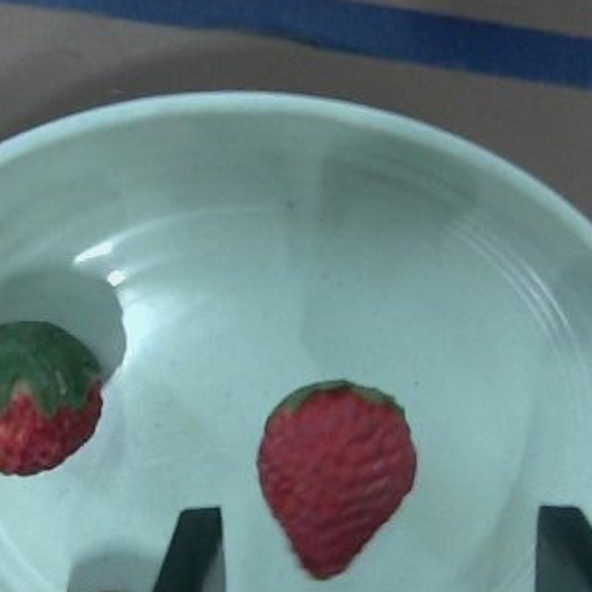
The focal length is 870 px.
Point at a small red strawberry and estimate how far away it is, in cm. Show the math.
Pixel: (335, 449)
Opposite edges: (278, 520), (394, 404)
Size in the image = √((394 - 278)² + (520 - 404)²) = 164 px
Real size ≈ 3.7 cm
Depth = focal length · real size / size in the image = 870 · 3.7 / 164 = 19.6 cm
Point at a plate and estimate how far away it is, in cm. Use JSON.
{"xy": [243, 247], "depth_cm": 18.0}
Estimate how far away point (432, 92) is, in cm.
17.2
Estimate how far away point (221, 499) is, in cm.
21.6
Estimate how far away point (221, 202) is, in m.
0.17
